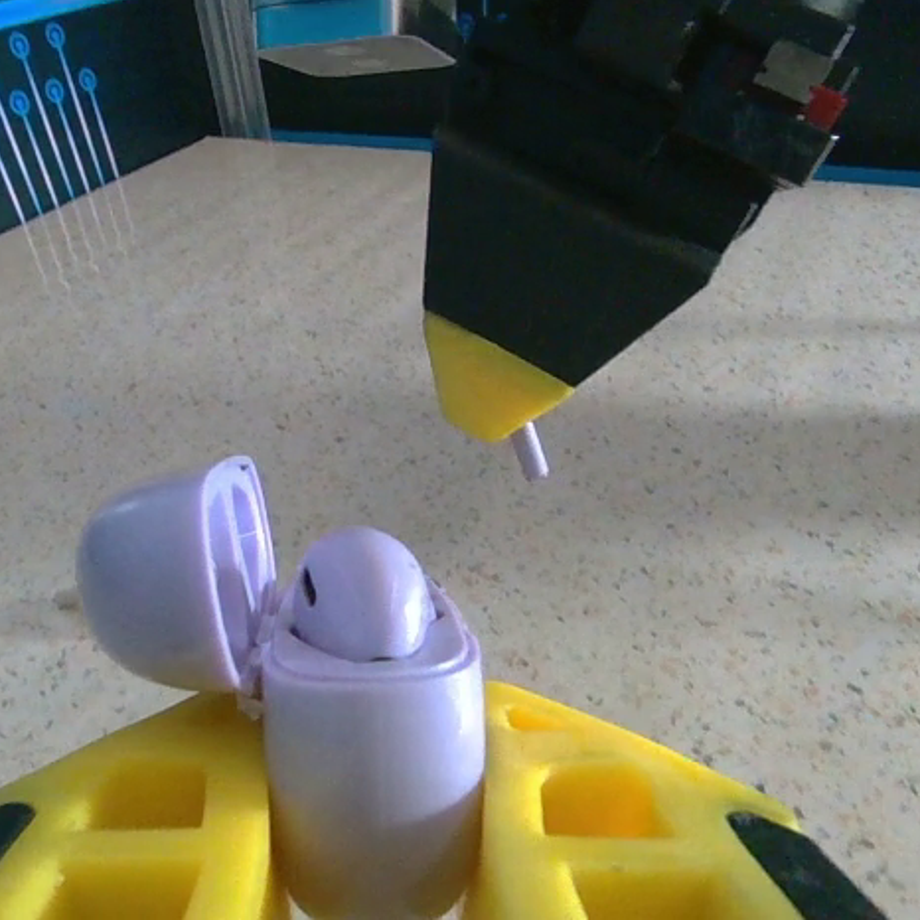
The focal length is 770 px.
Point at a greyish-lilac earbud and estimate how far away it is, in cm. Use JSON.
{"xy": [364, 595], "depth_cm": 6.5}
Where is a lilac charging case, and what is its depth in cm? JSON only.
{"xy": [378, 765], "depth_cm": 6.1}
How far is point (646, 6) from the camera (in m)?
0.117
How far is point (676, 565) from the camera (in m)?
0.269
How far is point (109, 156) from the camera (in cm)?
70.3
